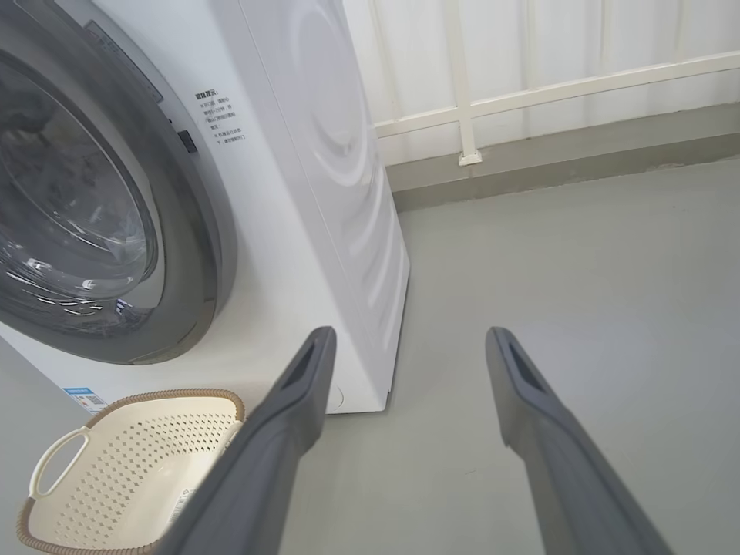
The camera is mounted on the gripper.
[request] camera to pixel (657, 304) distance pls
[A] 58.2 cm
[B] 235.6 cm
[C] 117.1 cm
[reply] A
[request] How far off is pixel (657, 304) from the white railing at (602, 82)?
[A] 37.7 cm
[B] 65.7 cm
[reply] B
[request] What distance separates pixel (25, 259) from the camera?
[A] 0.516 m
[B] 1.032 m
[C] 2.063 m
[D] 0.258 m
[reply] A
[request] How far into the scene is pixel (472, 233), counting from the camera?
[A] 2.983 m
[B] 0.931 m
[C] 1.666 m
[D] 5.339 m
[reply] B
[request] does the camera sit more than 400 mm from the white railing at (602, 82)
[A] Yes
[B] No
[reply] A
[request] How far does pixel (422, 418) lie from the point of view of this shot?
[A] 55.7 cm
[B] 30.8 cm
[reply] A
